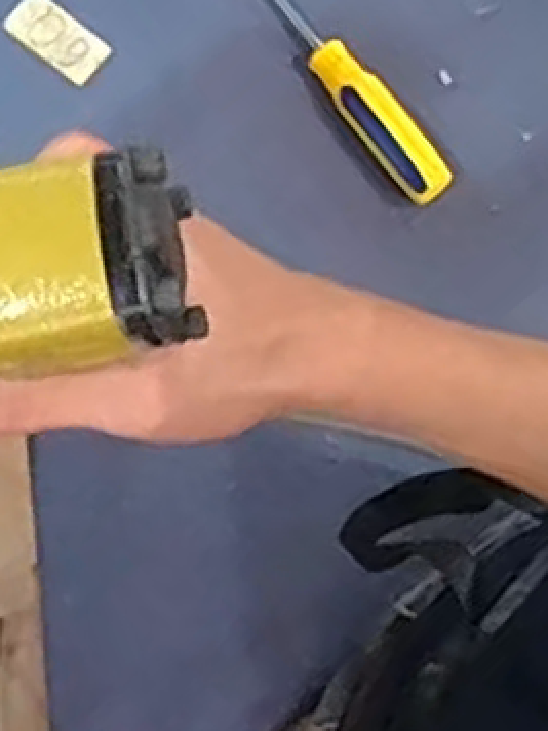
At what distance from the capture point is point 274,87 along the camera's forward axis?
31.13 inches

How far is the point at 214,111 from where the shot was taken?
2.593ft

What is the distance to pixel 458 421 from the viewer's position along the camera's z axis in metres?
0.376

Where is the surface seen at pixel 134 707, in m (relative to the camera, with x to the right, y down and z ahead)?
(-0.082, 0.202, 0.740)

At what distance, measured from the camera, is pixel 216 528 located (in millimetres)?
742

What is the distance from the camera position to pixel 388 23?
80.4 centimetres

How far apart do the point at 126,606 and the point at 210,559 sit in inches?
2.23

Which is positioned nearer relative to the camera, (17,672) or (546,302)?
(17,672)

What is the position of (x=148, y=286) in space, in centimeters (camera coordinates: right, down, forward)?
(-2.8, -1.8, 27.8)

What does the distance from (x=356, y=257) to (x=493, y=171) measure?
10.6 centimetres

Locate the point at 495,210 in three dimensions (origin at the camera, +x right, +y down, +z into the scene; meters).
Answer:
(0.143, -0.100, 0.794)

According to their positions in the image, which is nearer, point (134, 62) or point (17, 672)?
point (17, 672)

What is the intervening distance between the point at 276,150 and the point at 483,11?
0.168m

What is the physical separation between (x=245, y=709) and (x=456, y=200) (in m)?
0.342

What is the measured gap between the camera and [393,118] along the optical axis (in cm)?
76.6

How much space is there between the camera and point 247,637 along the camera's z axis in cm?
74.6

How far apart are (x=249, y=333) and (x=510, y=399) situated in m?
0.086

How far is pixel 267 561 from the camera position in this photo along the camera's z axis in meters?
0.742

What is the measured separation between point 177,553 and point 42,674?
10.2cm

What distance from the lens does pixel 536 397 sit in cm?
38.4
